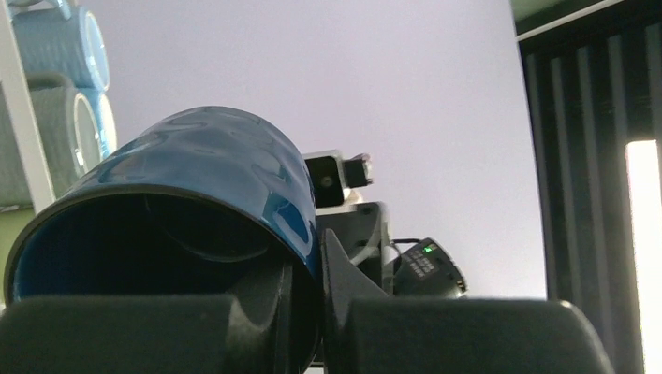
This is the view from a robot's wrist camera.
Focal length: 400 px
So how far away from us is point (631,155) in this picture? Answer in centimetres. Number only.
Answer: 185.1
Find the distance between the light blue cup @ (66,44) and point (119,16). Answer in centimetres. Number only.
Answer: 27.8
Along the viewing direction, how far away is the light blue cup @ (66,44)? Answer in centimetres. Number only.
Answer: 40.7
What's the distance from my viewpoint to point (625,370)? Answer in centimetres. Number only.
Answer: 200.7
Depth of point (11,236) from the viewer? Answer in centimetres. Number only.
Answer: 31.5
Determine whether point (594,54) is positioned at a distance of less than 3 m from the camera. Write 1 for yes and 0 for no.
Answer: 1
